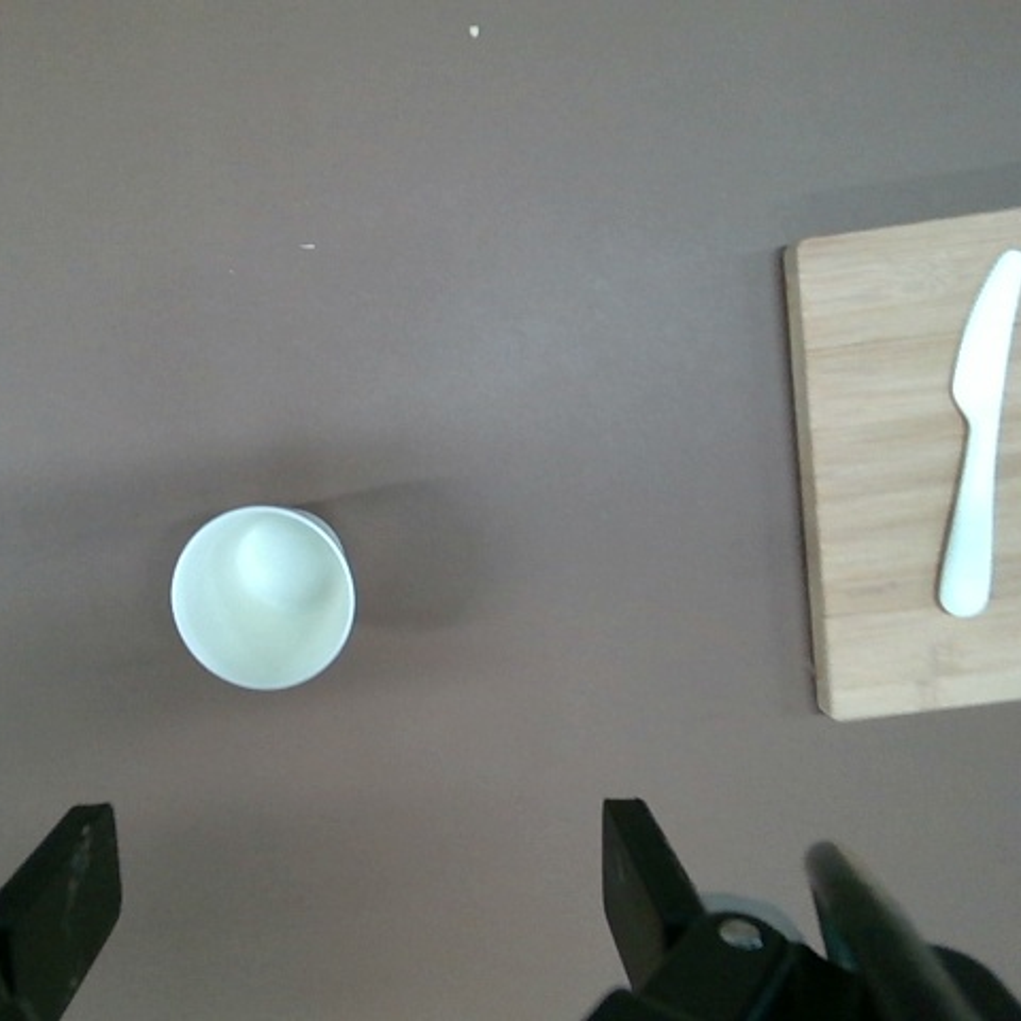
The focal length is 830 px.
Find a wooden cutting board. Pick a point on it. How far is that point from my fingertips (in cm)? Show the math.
Where the fingertips would meet: pixel (359, 813), depth ≈ 16.4 cm
Wooden cutting board: pixel (879, 298), depth ≈ 38.4 cm
Forward = object depth - fingertip depth = 38.4 - 16.4 = 22.0 cm
Right of the fingertips ≈ 23.0 cm
Down from the fingertips ≈ -16.1 cm
Total distance = √(forward² + right² + down²) = √(22.0² + 23.0² + (-16.1)²) = 35.7 cm
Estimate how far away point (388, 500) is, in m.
0.416
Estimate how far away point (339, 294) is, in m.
0.404
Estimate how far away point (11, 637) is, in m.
0.428
